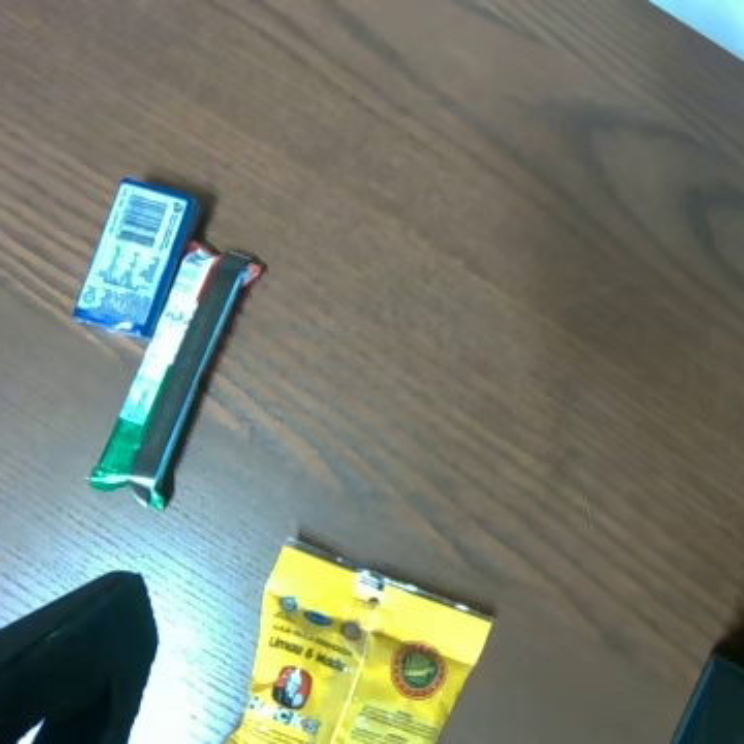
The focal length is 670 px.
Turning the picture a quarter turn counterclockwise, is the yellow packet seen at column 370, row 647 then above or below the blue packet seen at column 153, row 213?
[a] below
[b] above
b
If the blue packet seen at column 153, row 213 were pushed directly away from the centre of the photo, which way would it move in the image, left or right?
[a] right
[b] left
b
